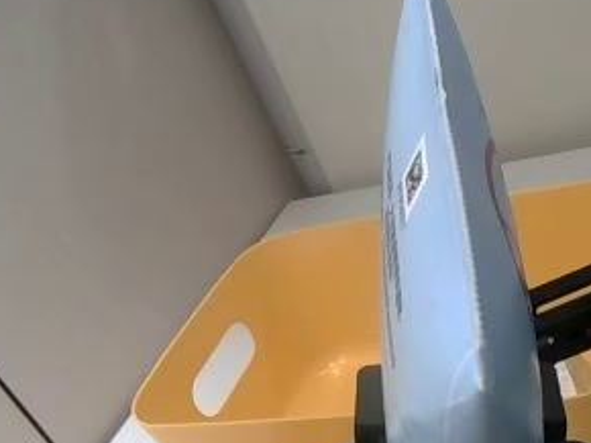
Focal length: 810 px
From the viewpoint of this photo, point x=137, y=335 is 76.5 centimeters away.
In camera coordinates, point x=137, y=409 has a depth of 45.6 centimeters.
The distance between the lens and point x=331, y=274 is 56.6 centimeters.
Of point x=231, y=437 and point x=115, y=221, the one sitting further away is point x=115, y=221.
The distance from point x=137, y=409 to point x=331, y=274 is 17.1 centimeters.
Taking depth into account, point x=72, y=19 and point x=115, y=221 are 17.5 centimeters apart.
